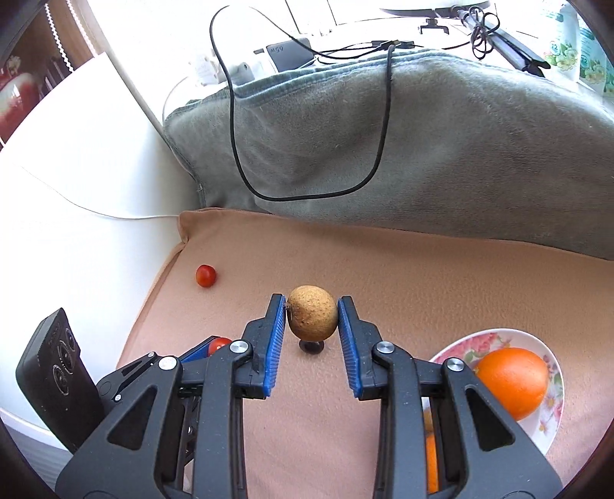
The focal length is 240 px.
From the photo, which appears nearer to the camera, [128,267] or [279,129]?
[279,129]

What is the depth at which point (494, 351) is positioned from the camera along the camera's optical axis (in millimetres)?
130

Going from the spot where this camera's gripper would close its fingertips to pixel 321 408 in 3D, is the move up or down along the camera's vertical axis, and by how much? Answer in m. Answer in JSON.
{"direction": "down", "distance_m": 0.124}

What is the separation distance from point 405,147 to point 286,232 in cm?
20.5

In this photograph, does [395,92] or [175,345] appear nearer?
[395,92]

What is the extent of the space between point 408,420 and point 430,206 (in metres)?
0.19

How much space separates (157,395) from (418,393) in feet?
0.25

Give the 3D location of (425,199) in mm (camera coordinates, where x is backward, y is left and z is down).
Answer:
(-190, -103, -38)

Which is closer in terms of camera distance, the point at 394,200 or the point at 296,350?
the point at 394,200

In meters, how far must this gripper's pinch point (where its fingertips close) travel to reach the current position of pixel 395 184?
0.14

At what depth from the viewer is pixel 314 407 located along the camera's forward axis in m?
0.19

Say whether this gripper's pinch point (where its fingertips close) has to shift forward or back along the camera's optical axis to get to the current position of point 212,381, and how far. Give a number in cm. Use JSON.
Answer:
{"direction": "back", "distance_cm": 7.1}

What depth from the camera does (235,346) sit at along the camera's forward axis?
0.08m

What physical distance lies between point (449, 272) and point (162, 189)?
0.44 meters

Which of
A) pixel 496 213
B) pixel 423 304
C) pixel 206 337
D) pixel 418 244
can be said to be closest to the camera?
pixel 496 213

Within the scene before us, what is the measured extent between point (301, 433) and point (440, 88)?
1.048ft

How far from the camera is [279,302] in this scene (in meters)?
0.11

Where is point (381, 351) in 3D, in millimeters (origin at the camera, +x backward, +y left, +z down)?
(-76, -26, 39)

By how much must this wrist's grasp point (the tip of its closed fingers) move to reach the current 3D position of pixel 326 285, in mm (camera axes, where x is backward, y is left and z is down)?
(-138, -20, 12)

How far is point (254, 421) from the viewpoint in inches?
7.69

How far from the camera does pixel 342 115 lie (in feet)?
0.57

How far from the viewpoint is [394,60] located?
0.14 m

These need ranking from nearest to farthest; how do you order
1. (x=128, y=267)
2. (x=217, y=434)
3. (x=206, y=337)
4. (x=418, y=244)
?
(x=217, y=434), (x=418, y=244), (x=206, y=337), (x=128, y=267)

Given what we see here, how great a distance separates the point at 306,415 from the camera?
18.8cm

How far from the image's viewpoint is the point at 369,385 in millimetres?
65

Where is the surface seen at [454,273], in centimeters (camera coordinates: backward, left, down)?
(-21.6, -15.4, 3.3)

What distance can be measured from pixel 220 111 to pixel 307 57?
0.12 meters
